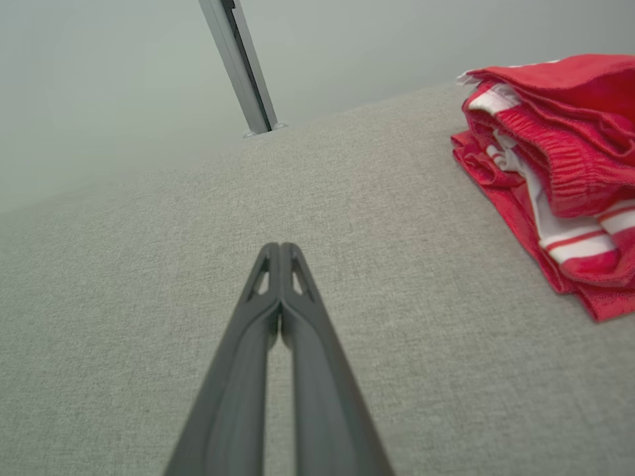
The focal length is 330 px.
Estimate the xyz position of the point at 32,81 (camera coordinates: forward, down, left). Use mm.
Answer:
(596, -329, 596)

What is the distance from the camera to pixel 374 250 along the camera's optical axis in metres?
0.220

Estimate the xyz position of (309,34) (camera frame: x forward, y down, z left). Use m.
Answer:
(0.584, -0.373, 0.015)

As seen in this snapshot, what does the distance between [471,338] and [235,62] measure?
0.634 meters

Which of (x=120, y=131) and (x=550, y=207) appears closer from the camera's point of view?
(x=550, y=207)

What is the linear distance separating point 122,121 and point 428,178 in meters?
0.687

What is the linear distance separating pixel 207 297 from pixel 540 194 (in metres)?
0.221

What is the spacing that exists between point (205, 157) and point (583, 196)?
1.218 ft

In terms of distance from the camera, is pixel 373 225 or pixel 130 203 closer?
pixel 373 225

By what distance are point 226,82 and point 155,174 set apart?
1.067ft

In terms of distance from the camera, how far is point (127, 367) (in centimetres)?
19.5

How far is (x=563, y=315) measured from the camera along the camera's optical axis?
173 millimetres

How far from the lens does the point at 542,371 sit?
0.518ft

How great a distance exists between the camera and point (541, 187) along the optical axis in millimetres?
204

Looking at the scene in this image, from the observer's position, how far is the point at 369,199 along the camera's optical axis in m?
0.257

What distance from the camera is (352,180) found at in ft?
0.922

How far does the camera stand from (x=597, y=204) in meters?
0.171

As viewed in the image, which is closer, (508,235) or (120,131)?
(508,235)

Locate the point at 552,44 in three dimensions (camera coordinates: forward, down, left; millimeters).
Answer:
(613, -355, -430)

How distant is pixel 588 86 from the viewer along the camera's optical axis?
0.561ft

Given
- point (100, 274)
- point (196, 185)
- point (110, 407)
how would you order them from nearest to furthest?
point (110, 407) < point (100, 274) < point (196, 185)

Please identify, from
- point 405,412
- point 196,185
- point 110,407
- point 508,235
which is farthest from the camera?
point 196,185

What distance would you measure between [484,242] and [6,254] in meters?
0.490
